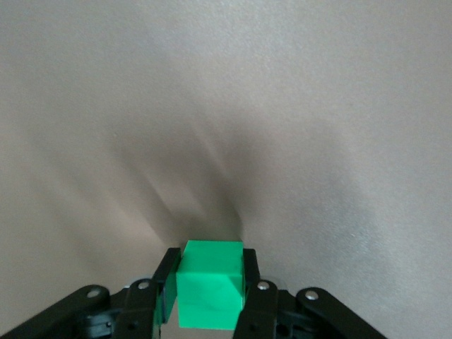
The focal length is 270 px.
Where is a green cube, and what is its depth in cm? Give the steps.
Location: (209, 275)
Edge pixels: (176, 284), (244, 284)
Size in the image = 244 - 176 = 68 px
Real size ≈ 3.2 cm
Depth = focal length * real size / size in the image = 270 * 3.2 / 68 = 12.7 cm
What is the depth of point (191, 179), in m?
0.148
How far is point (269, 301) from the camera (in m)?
0.105
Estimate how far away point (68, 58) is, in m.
0.139
